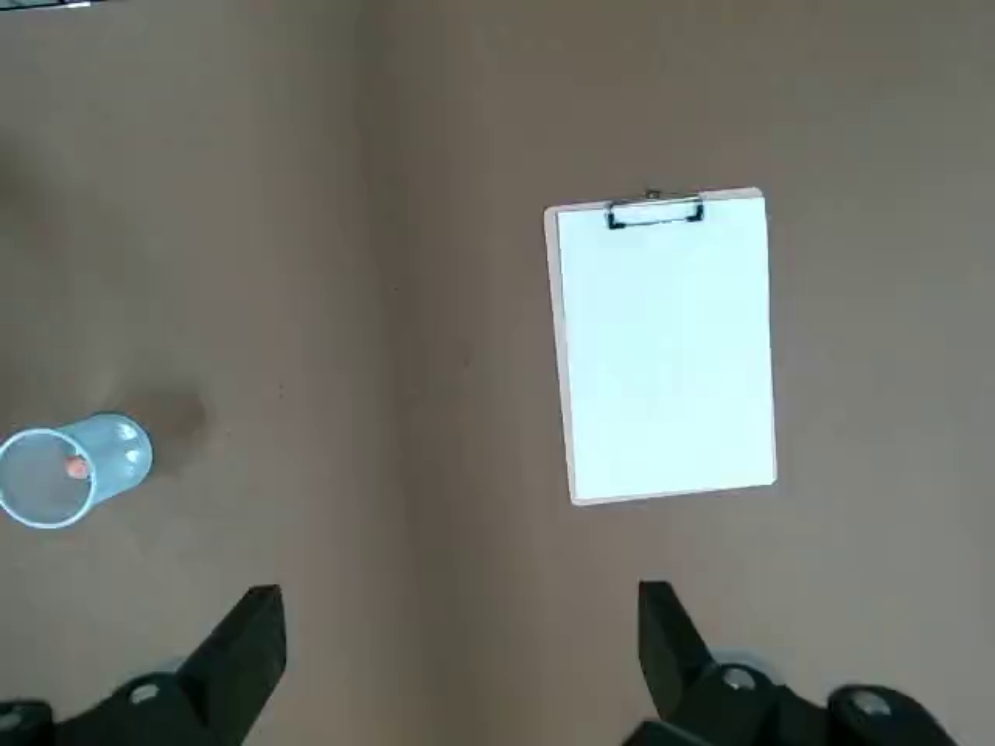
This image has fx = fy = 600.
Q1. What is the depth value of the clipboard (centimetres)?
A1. 60.3 cm

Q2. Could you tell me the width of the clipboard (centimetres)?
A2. 21.9 cm

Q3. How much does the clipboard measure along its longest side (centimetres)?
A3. 31.1 cm

